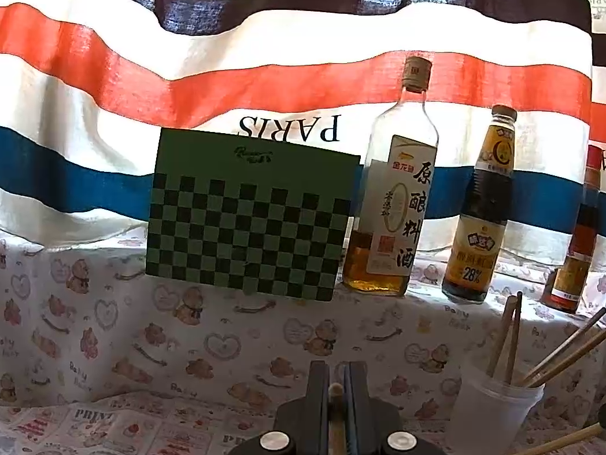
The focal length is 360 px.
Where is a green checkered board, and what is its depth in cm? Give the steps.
Position in the image: (247, 223)
Edge pixels: (236, 289), (262, 138)
Apparent size = √((262 − 236)² + (289 − 138)²) = 153 px
True size ≈ 13.1 cm
Distance = focal length × true size ÷ apparent size = 360 × 13.1 ÷ 153 = 30.8 cm
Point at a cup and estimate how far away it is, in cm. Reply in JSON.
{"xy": [498, 414], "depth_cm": 30.7}
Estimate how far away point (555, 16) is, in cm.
28.3
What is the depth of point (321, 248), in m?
0.305
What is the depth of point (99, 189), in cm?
31.2
